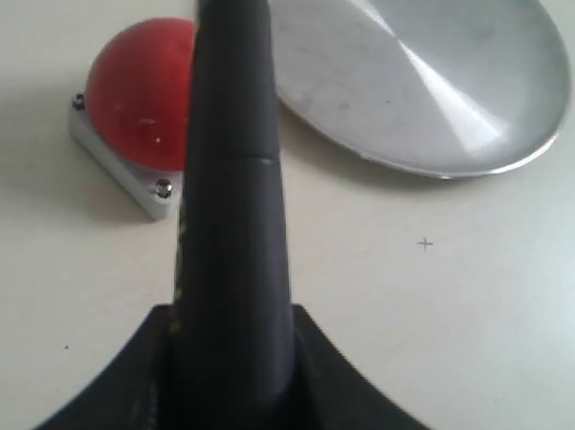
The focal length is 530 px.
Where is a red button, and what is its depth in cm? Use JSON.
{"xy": [136, 91], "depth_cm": 26.4}
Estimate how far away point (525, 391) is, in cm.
29.8
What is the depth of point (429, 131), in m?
0.371
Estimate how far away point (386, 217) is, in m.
0.336
